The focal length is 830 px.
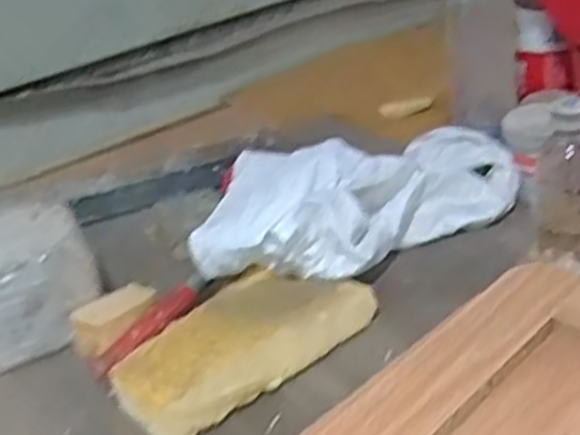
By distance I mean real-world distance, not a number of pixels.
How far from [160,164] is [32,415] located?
359mm

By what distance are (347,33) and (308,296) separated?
702 millimetres

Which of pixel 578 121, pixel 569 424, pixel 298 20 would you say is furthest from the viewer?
pixel 298 20

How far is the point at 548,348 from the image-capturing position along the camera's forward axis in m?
0.49

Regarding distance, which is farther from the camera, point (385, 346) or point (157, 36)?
point (157, 36)

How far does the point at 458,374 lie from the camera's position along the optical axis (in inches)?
18.91

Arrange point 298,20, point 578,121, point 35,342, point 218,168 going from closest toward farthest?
1. point 578,121
2. point 35,342
3. point 218,168
4. point 298,20

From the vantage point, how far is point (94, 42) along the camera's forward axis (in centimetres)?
115.7

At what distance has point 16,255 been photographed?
71.0cm

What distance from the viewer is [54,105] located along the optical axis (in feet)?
3.91

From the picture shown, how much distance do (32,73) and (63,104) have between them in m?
0.08

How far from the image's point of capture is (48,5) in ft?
3.66

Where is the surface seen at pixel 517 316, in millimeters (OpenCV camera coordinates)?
(143, 62, 513)

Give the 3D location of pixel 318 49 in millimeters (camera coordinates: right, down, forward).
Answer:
(46, -266, 1308)

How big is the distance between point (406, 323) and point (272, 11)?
66.5 centimetres

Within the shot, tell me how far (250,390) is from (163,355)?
0.07m

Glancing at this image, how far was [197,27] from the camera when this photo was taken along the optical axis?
3.933ft

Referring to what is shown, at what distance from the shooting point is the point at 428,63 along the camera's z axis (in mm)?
1424

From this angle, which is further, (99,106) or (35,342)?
(99,106)

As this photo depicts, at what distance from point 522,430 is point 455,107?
55.8cm

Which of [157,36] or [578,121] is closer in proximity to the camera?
[578,121]

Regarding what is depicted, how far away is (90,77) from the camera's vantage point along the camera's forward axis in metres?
1.17

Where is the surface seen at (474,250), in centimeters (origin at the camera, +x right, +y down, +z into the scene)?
(17.4, 3.1, 77.3)
